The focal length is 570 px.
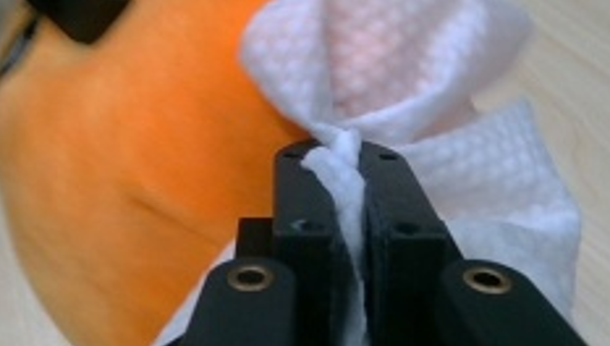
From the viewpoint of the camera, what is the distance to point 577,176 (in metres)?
0.210

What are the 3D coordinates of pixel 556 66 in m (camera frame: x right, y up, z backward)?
(0.107, 0.045, -0.245)

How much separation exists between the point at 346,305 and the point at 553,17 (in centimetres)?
22.9

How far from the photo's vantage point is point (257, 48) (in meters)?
0.115

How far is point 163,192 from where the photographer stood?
0.120 m

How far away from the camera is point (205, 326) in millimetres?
62

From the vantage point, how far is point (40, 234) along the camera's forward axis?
12.2 centimetres

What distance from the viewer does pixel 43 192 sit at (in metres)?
0.132

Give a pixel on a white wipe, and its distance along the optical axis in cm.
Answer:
(404, 77), 13.0 cm

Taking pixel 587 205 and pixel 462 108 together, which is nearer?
pixel 462 108

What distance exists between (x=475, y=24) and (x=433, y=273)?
0.072m

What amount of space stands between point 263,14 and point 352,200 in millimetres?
50

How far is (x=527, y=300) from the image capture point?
67 millimetres

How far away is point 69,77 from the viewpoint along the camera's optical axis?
134 mm

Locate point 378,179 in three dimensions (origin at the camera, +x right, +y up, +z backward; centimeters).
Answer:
(1.2, -0.1, -9.3)

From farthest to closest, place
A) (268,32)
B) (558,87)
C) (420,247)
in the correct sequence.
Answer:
(558,87) → (268,32) → (420,247)

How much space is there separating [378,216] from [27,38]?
0.371ft

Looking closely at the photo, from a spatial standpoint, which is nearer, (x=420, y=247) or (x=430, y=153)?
(x=420, y=247)
